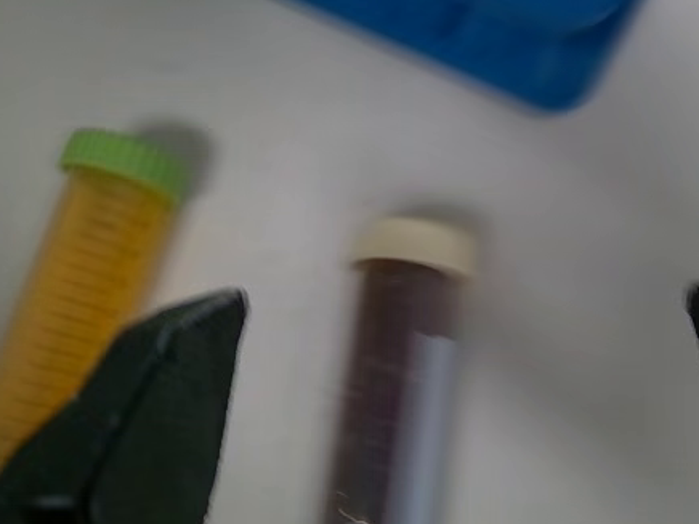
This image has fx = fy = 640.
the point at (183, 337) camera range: 0.08 metres
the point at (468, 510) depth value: 0.17 metres
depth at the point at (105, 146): 0.19 metres
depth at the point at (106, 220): 0.20 metres
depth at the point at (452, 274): 0.18 metres
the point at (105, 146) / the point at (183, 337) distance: 0.13 metres
